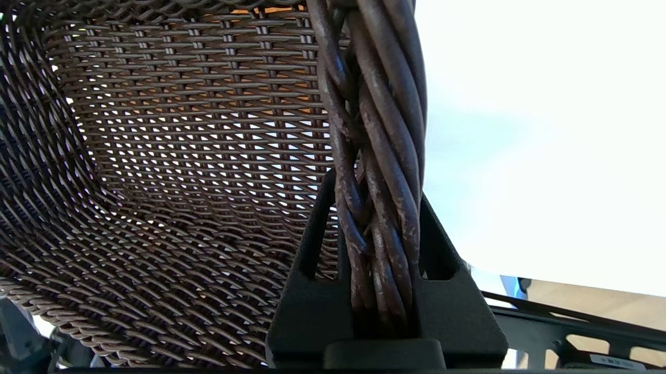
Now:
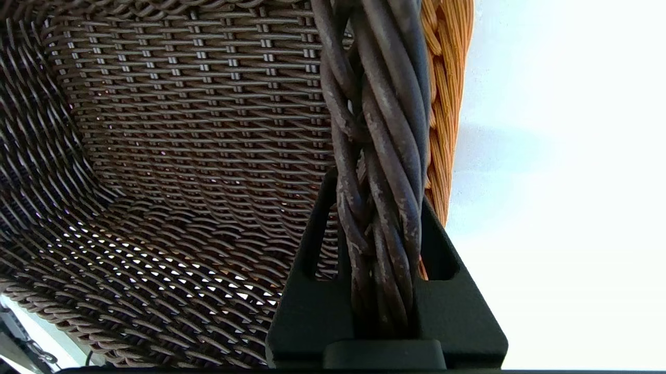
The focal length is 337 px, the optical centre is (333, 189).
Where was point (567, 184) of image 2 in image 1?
[480, 60]
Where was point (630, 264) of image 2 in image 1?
[536, 125]
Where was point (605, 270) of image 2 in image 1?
[520, 135]
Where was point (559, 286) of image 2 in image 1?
[489, 158]
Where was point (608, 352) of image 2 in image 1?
[537, 220]
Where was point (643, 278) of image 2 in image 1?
[548, 136]
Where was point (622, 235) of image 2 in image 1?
[525, 98]
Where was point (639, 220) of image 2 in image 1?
[535, 82]
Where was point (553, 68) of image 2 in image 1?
out of view
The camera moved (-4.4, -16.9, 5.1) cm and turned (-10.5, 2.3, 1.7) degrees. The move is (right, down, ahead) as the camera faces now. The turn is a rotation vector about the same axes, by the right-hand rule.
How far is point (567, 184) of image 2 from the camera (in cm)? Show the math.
Same point in image 1: (480, 60)
Lens distortion: small
Corrected for the turn = (480, 60) rotated by (10.5, -2.3, -1.7) degrees = (472, -19)
Parallax in y = -19 − 184 = -203 px
Pixels from centre = -19 − 189 = -208 px
Depth = (focal length × move down − pixels from centre × move ahead) / parallax = (337 × (-16.9) − (-208) × 5.1) / (-203) = (-5695.3 − (-1060.8)) / (-203) = -4634.5 / (-203) = 22.8 cm
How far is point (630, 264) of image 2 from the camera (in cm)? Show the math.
Same point in image 1: (536, 125)
Lens distortion: small
Corrected for the turn = (536, 125) rotated by (10.5, -2.3, -1.7) degrees = (525, 54)
Parallax in y = 54 − 264 = -210 px
Pixels from centre = 54 − 189 = -135 px
Depth = (focal length × move down − pixels from centre × move ahead) / parallax = (337 × (-16.9) − (-135) × 5.1) / (-210) = (-5695.3 − (-688.5)) / (-210) = -5006.8 / (-210) = 23.8 cm
